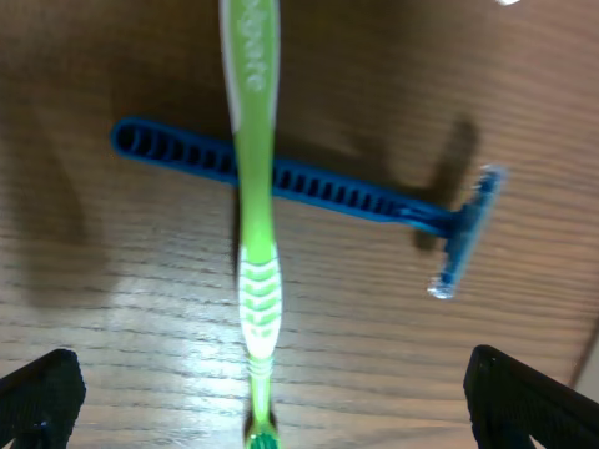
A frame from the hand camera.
Is it the point at (593,146) or the point at (119,303) that's farther from the camera? the point at (593,146)
Estimate how far from the lens the point at (68,425) is. Give it in mm. around 84 millimeters
What's the camera's distance to the point at (562,193) (mm)? around 158 millimeters
Can you measure the point at (119,303) to the point at (181,36) (mm)? around 83 millimeters
Tell me if the point at (534,271) is farther away than the point at (308,166). Reply YES or NO. YES
Find the distance between the point at (308,166) and the point at (562,193). Give it in mm. around 100 millimeters
